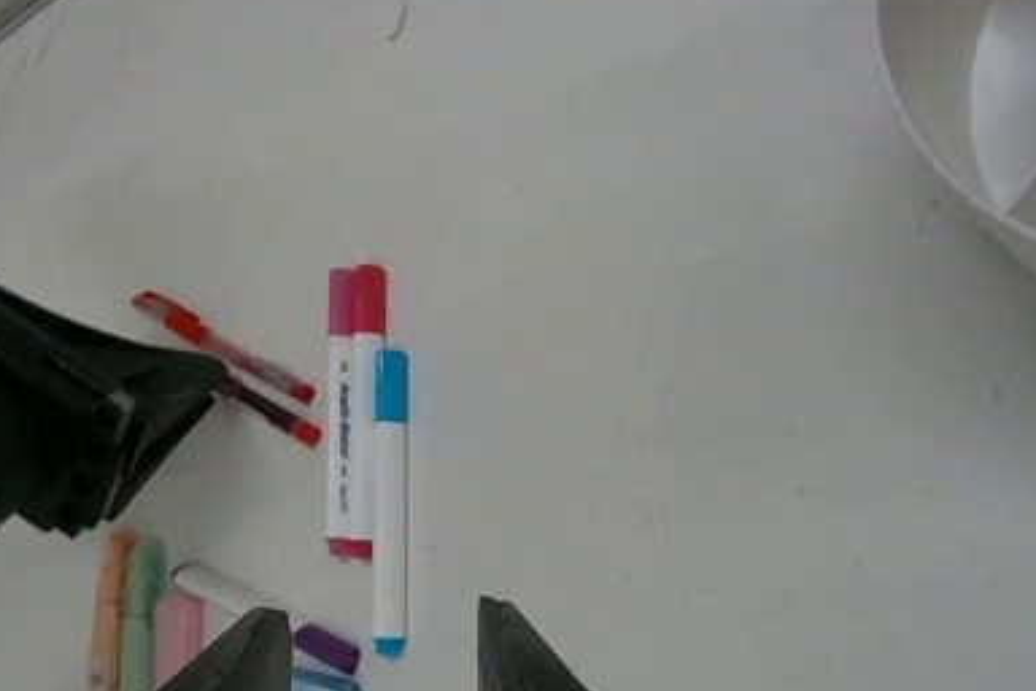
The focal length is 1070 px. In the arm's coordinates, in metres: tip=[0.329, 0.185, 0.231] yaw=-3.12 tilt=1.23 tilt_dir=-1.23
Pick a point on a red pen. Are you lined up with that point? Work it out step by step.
Red pen: at (179, 319)
Going straight down, the gripper lands at: (894, 679)
Gap right in the picture ~ -0.316 m
Gap up in the picture ~ 0.190 m
Picture right, in the arm's axes = (cos(yaw), sin(yaw)) = (cos(-3.12), sin(-3.12)) = (-1.000, -0.022)
Picture up, in the arm's axes = (-sin(yaw), cos(yaw)) = (0.022, -1.000)
Move = gap right * picture right + gap up * picture up = -0.316 * (-1.000, -0.022) + 0.190 * (0.022, -1.000) = (0.320, -0.183) m
Target = tip + move = (0.329, 0.185) + (0.320, -0.183) = (0.649, 0.002) m
Length of the move = sqrt(0.320**2 + (-0.183)**2) = 0.369 m
Lined up (within 0.02 m)? 0.369 >= 0.02, so no
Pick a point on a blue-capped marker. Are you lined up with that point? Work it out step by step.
Blue-capped marker: at (395, 365)
Going straight down, the gripper lands at: (894, 679)
Gap right in the picture ~ -0.177 m
Gap up in the picture ~ 0.133 m
Picture right, in the arm's axes = (cos(yaw), sin(yaw)) = (cos(-3.12), sin(-3.12)) = (-1.000, -0.022)
Picture up, in the arm's axes = (-sin(yaw), cos(yaw)) = (0.022, -1.000)
Move = gap right * picture right + gap up * picture up = -0.177 * (-1.000, -0.022) + 0.133 * (0.022, -1.000) = (0.180, -0.129) m
Target = tip + move = (0.329, 0.185) + (0.180, -0.129) = (0.509, 0.056) m
Length of the move = sqrt(0.180**2 + (-0.129)**2) = 0.221 m
Lined up (within 0.02 m)? 0.221 >= 0.02, so no
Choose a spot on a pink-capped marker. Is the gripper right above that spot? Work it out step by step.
Pink-capped marker: at (341, 298)
Going straight down, the gripper lands at: (894, 679)
Gap right in the picture ~ -0.202 m
Gap up in the picture ~ 0.167 m
Picture right, in the arm's axes = (cos(yaw), sin(yaw)) = (cos(-3.12), sin(-3.12)) = (-1.000, -0.022)
Picture up, in the arm's axes = (-sin(yaw), cos(yaw)) = (0.022, -1.000)
Move = gap right * picture right + gap up * picture up = -0.202 * (-1.000, -0.022) + 0.167 * (0.022, -1.000) = (0.206, -0.163) m
Target = tip + move = (0.329, 0.185) + (0.206, -0.163) = (0.535, 0.022) m
Length of the move = sqrt(0.206**2 + (-0.163)**2) = 0.263 m
Lined up (within 0.02 m)? 0.263 >= 0.02, so no
